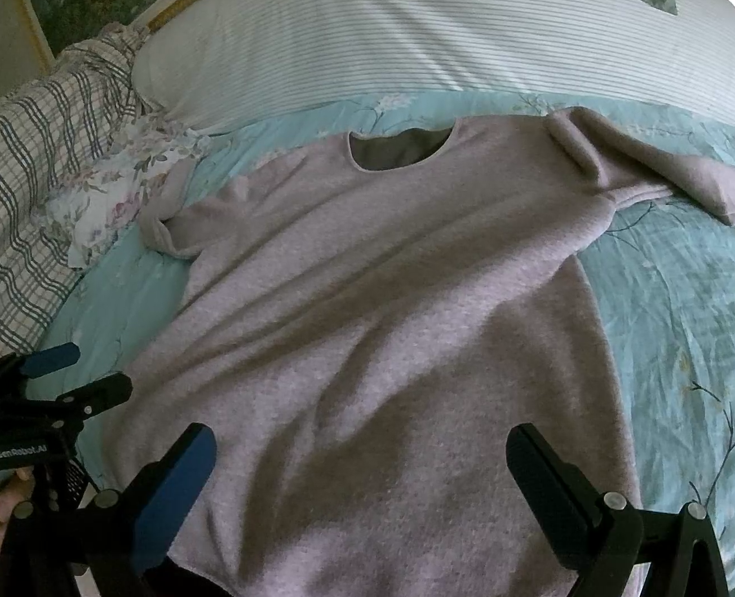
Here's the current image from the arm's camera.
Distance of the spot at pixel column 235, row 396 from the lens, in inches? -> 9.2 in
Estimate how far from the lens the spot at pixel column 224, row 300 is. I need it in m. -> 0.303 m
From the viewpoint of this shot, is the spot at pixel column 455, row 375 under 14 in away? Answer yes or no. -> yes
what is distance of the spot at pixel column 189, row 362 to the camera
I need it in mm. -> 272 mm
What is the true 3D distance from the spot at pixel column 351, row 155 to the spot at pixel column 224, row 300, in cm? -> 30.5 cm
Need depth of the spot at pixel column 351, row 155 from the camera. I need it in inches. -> 19.3 in
